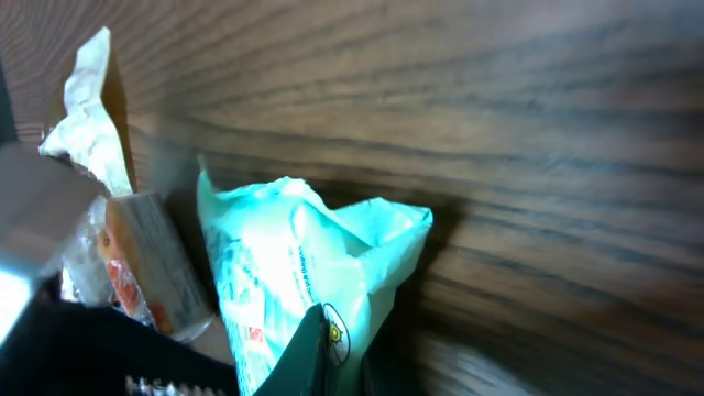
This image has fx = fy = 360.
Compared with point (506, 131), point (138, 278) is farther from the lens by 8.7 cm.
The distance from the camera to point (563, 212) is 7.1 cm.
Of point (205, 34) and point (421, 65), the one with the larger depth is point (205, 34).
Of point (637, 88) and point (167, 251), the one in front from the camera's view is point (637, 88).
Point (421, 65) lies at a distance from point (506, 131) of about 2.5 cm.
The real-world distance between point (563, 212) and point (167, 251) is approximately 17.0 cm.
